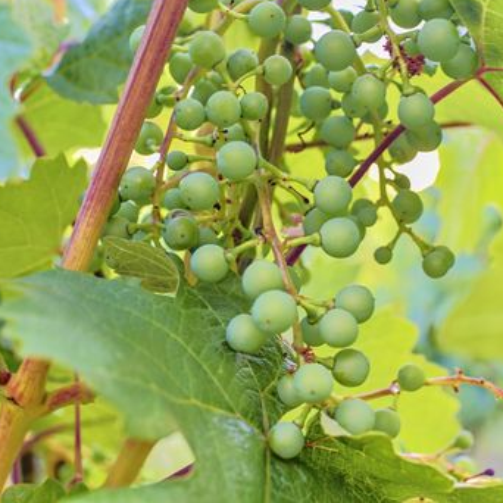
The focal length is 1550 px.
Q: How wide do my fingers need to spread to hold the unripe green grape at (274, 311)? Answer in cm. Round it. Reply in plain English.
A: The unripe green grape at (274, 311) has a width of 1cm.
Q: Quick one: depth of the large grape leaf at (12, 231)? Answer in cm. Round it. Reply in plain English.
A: The z-distance from the camera to the large grape leaf at (12, 231) is 43cm.
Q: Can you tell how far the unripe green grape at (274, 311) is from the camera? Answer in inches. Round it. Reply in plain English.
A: In camera coordinates, the unripe green grape at (274, 311) has a depth of 13in.
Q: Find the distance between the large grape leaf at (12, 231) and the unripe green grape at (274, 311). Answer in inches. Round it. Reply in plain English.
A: From the large grape leaf at (12, 231) to the unripe green grape at (274, 311) it is 5in.
